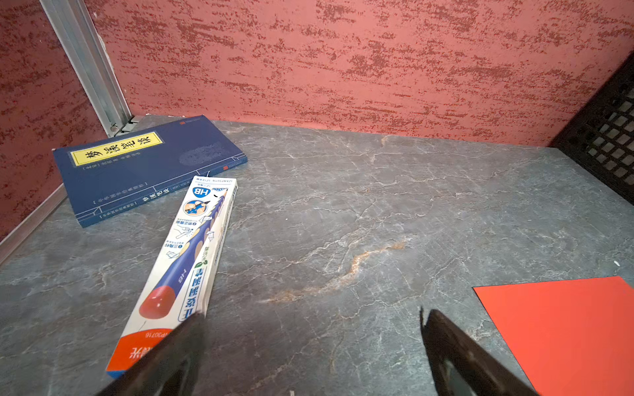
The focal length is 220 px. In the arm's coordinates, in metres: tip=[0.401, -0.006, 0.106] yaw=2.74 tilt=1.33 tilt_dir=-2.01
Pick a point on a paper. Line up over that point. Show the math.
Paper: pixel (564, 323)
Where the gripper would land: (296, 380)
Offset right in the image ≈ 0.260 m
Offset up in the image ≈ 0.048 m
Image right, in the arm's axes = (cos(yaw), sin(yaw)) = (cos(2.74), sin(2.74)) = (-0.920, 0.391)
Image up, in the arm's axes = (-sin(yaw), cos(yaw)) = (-0.391, -0.920)
Move = offset right × image right + offset up × image up = 0.260 × (-0.920, 0.391) + 0.048 × (-0.391, -0.920) = (-0.258, 0.057) m
Target = tip + move = (0.401, -0.006) + (-0.258, 0.057) = (0.143, 0.051) m
Distance to move = √((-0.258)² + 0.057²) = 0.264 m
Already lined up (within 0.02 m)? 0.264 ≥ 0.02, so no
